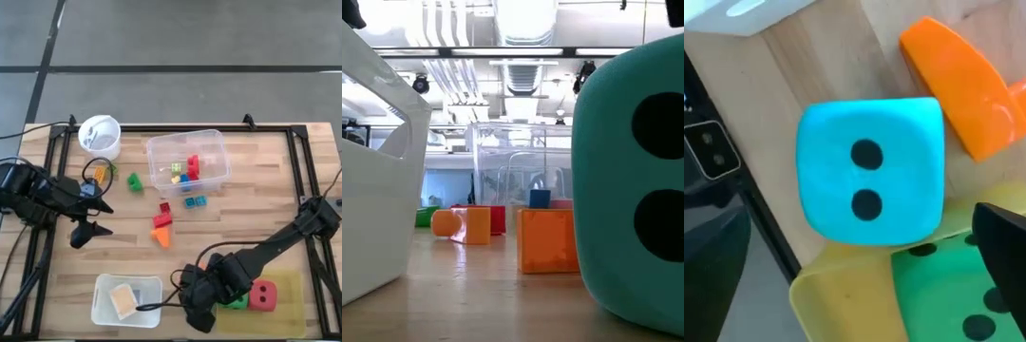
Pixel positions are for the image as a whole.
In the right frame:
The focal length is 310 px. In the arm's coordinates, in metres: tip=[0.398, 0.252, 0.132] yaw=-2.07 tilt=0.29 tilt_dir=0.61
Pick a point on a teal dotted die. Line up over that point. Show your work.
Teal dotted die: pixel (870, 171)
Going straight down, the gripper lands at: (888, 182)
Gap right in the image ≈ -0.010 m
Gap up in the image ≈ 0.005 m
Image right, in the arm's axes = (cos(yaw), sin(yaw)) = (cos(-2.07), sin(-2.07)) = (-0.479, -0.878)
Image up, in the arm's axes = (-sin(yaw), cos(yaw)) = (0.878, -0.479)
Move = gap right × image right + gap up × image up = -0.010 × (-0.479, -0.878) + 0.005 × (0.878, -0.479) = (0.009, 0.006) m
Goal = tip + move = (0.398, 0.252) + (0.009, 0.006) = (0.407, 0.258) m
Distance to move = √(0.009² + 0.006²) = 0.011 m
Lined up already (within 0.02 m)? 0.011 < 0.02, so yes
